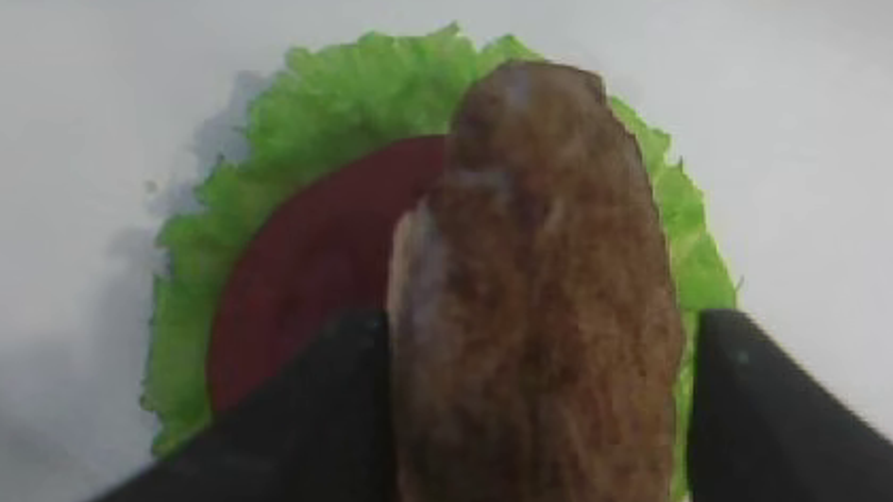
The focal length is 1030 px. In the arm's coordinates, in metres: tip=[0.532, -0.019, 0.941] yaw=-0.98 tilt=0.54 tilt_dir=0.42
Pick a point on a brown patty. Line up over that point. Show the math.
Brown patty: at (536, 377)
Going straight down, the gripper lands at: (546, 387)
Gap right in the image ≈ -0.002 m
Gap up in the image ≈ 0.002 m
Image right, in the arm's axes = (cos(yaw), sin(yaw)) = (cos(-0.98), sin(-0.98)) = (0.557, -0.830)
Image up, in the arm's axes = (-sin(yaw), cos(yaw)) = (0.830, 0.557)
Move = gap right · image right + gap up · image up = -0.002 · (0.557, -0.830) + 0.002 · (0.830, 0.557) = (0.001, 0.003) m
Goal = tip + move = (0.532, -0.019) + (0.001, 0.003) = (0.533, -0.016) m
Distance to move = √(0.001² + 0.003²) = 0.003 m
Already lined up (within 0.02 m)? 0.003 < 0.02, so yes
